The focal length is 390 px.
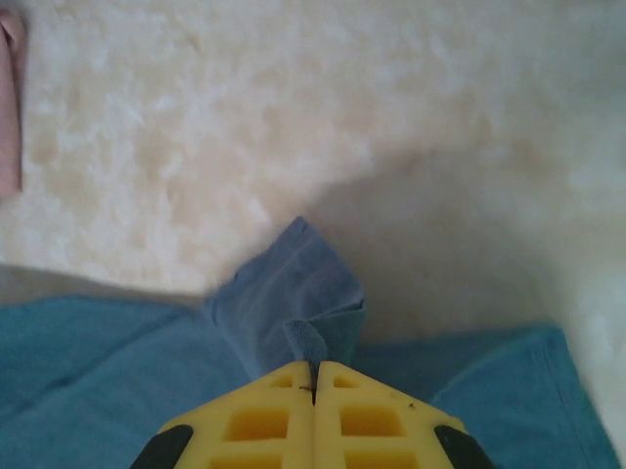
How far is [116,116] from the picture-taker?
13.27 inches

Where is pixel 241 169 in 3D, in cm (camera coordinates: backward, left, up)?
(-29.0, 5.4, 5.2)

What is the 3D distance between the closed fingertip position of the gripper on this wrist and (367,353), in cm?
16.0

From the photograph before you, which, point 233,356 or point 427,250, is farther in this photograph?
point 233,356

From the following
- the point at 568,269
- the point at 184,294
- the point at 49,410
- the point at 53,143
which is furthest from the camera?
the point at 53,143

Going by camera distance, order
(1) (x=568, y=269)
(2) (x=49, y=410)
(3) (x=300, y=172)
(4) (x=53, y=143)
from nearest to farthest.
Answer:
(1) (x=568, y=269)
(3) (x=300, y=172)
(2) (x=49, y=410)
(4) (x=53, y=143)

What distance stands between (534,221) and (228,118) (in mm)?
224

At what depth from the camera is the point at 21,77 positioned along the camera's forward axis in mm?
381

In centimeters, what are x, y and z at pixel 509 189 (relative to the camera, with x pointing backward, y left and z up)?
(-22.7, -11.6, 3.0)

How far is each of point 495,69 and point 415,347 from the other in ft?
0.585

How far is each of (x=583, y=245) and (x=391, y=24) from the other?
185 millimetres

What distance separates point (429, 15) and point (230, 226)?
200 millimetres

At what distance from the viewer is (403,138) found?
25.1 cm

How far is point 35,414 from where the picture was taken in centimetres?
33.2

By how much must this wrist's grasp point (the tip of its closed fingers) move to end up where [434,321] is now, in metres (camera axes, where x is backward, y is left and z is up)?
(-0.141, -0.074, -0.016)

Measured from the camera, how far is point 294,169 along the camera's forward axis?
0.275 m

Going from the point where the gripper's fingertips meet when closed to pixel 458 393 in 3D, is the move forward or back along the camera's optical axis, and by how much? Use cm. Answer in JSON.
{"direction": "forward", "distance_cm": 12.6}

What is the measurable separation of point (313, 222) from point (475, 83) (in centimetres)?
13.6

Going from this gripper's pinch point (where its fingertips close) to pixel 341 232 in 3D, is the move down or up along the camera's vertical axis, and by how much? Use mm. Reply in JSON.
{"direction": "up", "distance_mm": 40}

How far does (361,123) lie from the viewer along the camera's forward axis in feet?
0.857

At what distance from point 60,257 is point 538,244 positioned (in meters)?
0.381

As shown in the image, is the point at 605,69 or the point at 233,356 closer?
the point at 605,69

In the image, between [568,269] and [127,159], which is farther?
[127,159]

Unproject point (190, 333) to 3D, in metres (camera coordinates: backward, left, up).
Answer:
(-0.291, 0.093, -0.072)

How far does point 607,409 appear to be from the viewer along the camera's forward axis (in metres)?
0.202

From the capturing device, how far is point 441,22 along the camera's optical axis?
0.817 feet

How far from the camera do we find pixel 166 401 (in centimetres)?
29.3
